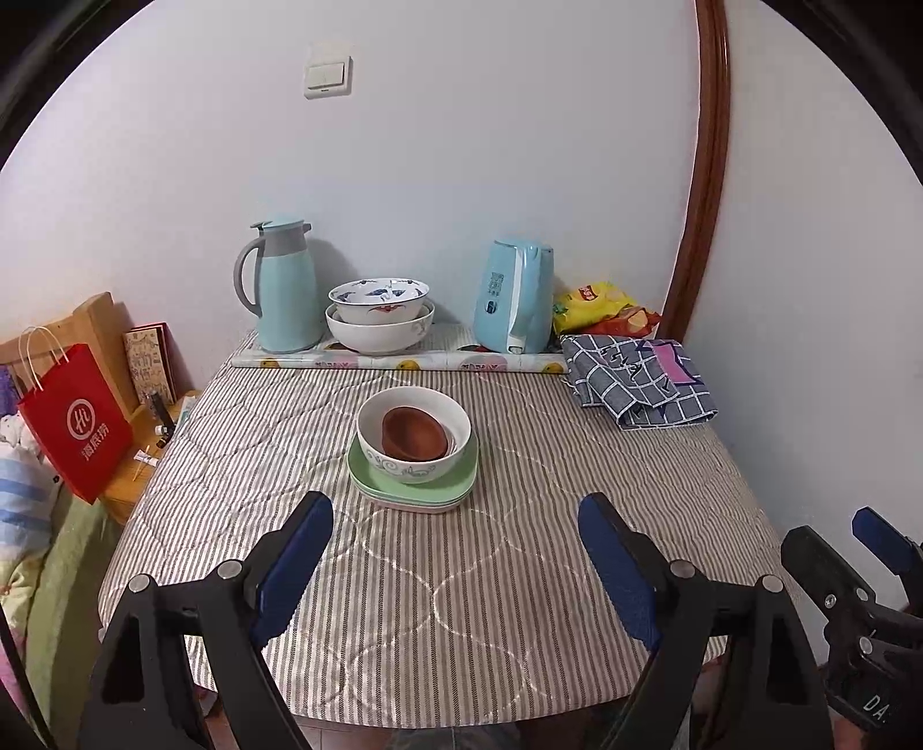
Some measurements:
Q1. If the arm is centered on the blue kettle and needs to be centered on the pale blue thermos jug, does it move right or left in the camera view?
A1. left

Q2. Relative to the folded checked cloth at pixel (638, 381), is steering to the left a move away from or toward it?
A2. away from

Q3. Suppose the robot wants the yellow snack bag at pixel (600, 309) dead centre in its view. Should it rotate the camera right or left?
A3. right

